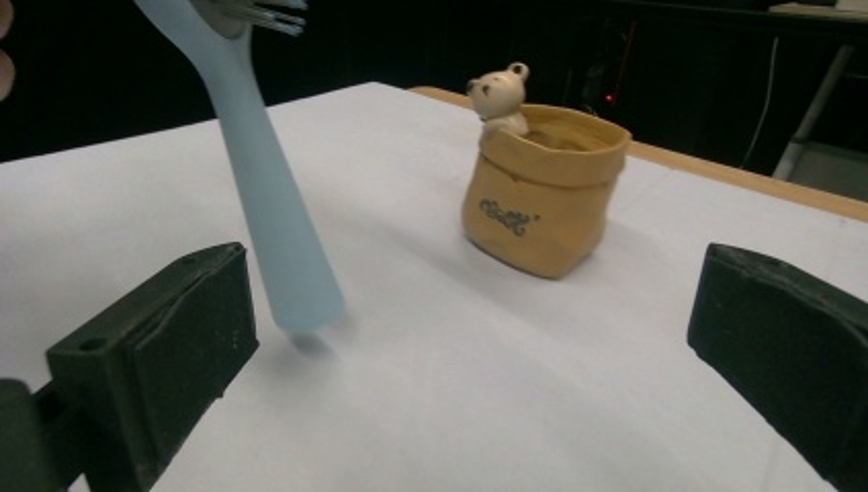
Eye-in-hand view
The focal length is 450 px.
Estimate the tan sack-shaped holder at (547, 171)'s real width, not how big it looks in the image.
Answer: That'd be about 0.073 m.
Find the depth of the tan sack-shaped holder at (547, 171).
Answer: The depth is 0.219 m.
